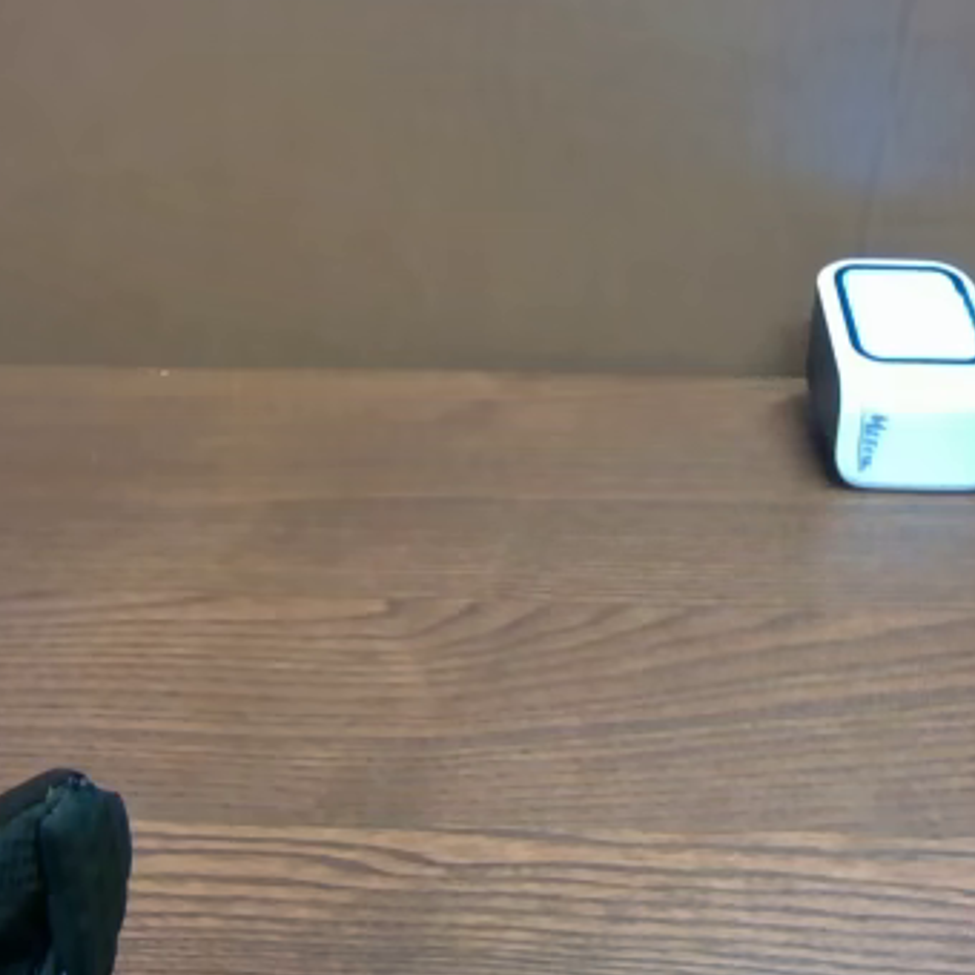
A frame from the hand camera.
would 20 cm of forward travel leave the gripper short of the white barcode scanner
Yep
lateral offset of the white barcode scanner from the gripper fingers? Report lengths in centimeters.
right by 18.1
